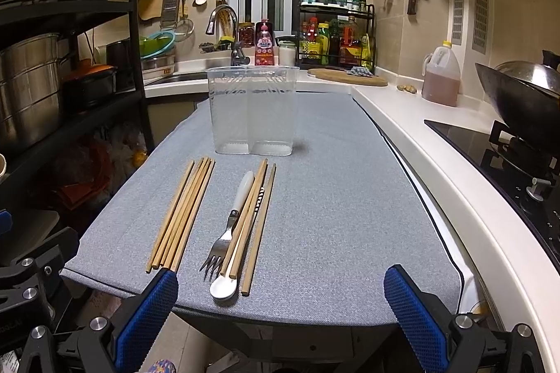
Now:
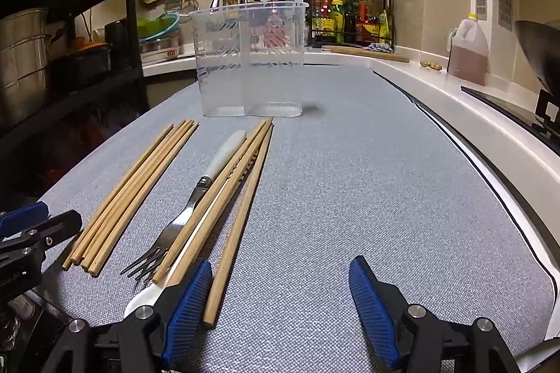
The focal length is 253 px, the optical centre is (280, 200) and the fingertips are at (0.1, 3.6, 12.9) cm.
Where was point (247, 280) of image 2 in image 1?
[268, 270]
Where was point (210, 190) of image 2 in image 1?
[239, 219]
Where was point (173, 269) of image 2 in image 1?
[230, 266]
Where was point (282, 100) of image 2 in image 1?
[276, 140]
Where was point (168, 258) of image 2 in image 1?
[226, 261]
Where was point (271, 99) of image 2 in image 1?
[269, 138]
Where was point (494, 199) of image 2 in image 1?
[427, 219]
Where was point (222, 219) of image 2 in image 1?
[248, 237]
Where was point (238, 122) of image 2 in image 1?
[245, 161]
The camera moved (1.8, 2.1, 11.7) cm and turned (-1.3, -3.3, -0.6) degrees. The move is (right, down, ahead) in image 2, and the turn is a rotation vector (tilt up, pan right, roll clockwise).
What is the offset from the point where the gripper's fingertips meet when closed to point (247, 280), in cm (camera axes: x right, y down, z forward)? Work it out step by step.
Match in image 1: (268, 270)
Lens distortion: small
With the camera's turn undone = (268, 270) rotated by (1.3, 3.3, 0.6) degrees = (282, 264)
Shift in x = 282 − 247 = 35 px
Pixels from centre = 282 − 280 = 2 px
Depth = (focal length × move right − pixels from centre × move ahead) ÷ shift = (253 × 1.8 − 2 × 11.7) ÷ 35 = (455.4 − 23.4) ÷ 35 = 432 ÷ 35 = 12.3 cm
Right of the camera ≈ -1.7 cm
Down from the camera ≈ 4.1 cm
From the fingertips = (right, down, depth) − fingertips = (-1.7, 4.1, 12.3) − (0.1, 3.6, 12.9) = (-1.8, 0.5, -0.6) cm
Between the fingers? yes
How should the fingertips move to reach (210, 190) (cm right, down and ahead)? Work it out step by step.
Match in image 1: (239, 219)
Lens distortion: small
With the camera's turn undone = (239, 219) rotated by (1.3, 3.3, 0.6) degrees = (254, 213)
Shift in x = 254 − 210 = 44 px
Pixels from centre = 254 − 280 = -26 px
Depth = (focal length × move right − pixels from centre × move ahead) ÷ shift = (253 × 1.8 − (-26) × 11.7) ÷ 44 = (455.4 − (-304.2)) ÷ 44 = 759.6 ÷ 44 = 17.3 cm
Right of the camera = (x − centre x) × depth ÷ focal length = (210 − 280) × 17.3 ÷ 253 = -4.8 cm
Down from the camera = (y − centre y) × depth ÷ focal length = (190 − 200) × 17.3 ÷ 253 = -0.7 cm
From the fingertips = (right, down, depth) − fingertips = (-4.8, -0.7, 17.3) − (0.1, 3.6, 12.9) = (-4.9, -4.3, 4.4) cm
Between the fingers? no
